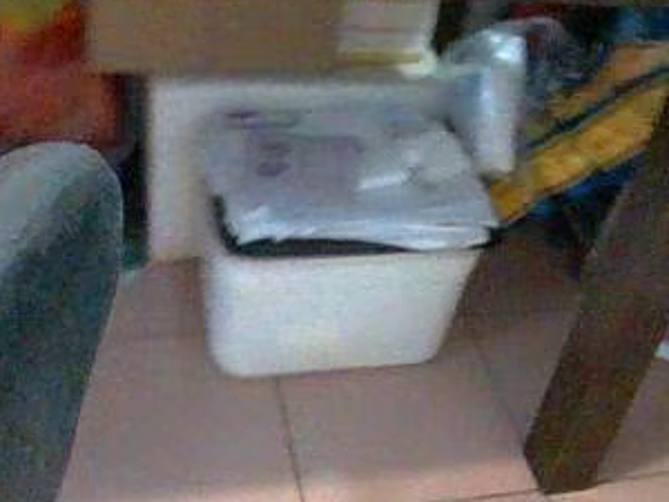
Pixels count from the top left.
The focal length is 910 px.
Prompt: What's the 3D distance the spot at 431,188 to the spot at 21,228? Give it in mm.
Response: 996 millimetres

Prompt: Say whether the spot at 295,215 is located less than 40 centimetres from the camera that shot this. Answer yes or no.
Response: No

